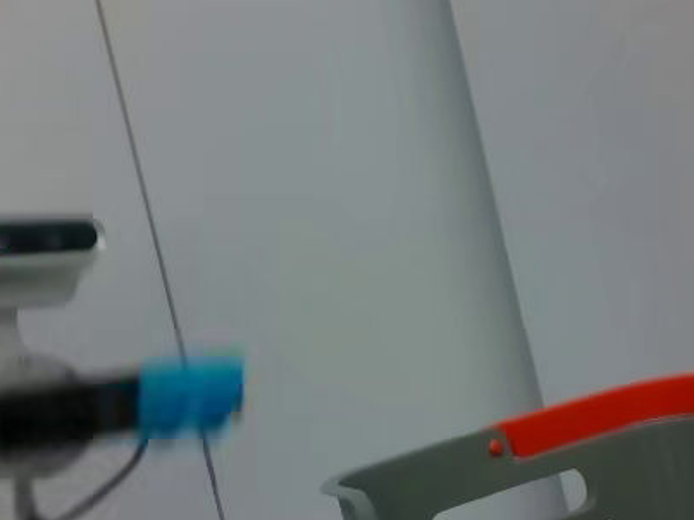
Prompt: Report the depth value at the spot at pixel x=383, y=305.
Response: I'd say 96.1 centimeters.

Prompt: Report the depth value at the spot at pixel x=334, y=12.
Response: I'd say 97.9 centimeters.

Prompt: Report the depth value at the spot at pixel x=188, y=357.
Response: I'd say 88.3 centimeters.

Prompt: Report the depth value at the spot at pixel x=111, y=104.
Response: I'd say 88.6 centimeters.

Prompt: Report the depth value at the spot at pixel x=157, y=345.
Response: I'd say 87.5 centimeters.

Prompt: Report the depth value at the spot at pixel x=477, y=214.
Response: I'd say 101.0 centimeters.

